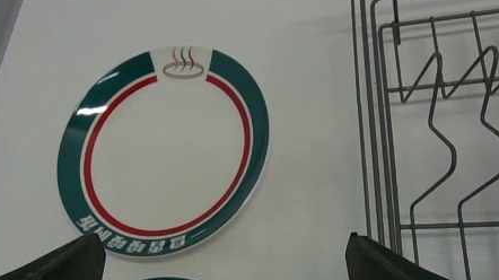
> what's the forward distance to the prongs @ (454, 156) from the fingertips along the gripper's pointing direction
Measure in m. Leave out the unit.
0.149
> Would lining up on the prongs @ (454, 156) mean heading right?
Yes
